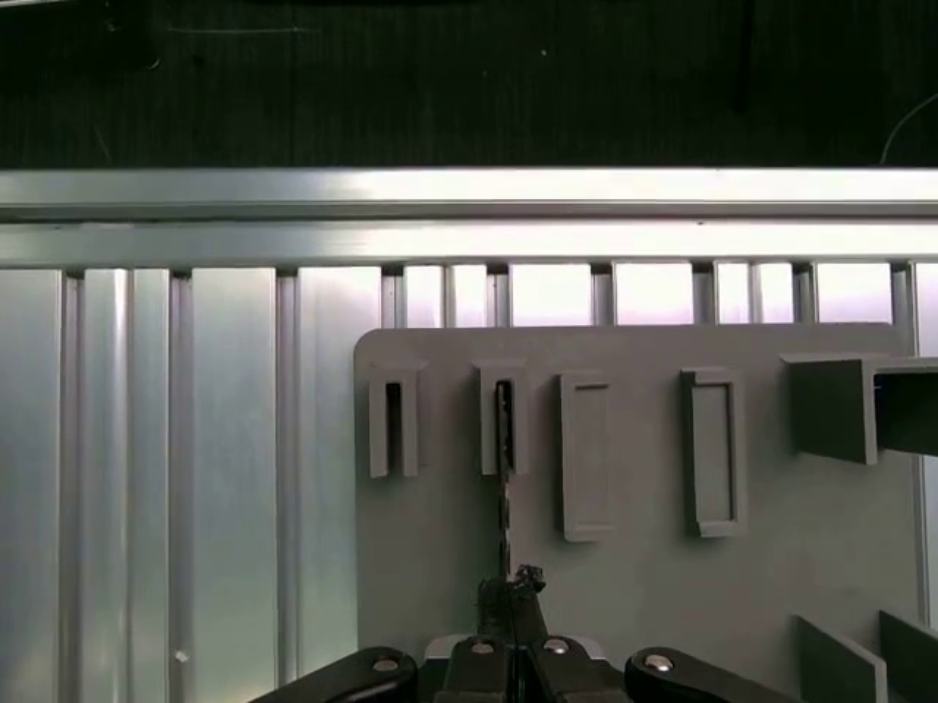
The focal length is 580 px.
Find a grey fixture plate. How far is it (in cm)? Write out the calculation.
Pixel: (815, 545)
Edge pixels: (356, 513), (912, 508)
Size in the image = √((912 - 356)² + (513 - 508)²) = 556 px
True size ≈ 20.8 cm
Depth = focal length × true size / size in the image = 580 × 20.8 / 556 = 21.7 cm
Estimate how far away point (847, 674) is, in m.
0.19
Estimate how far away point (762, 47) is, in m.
1.09
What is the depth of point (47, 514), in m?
0.21
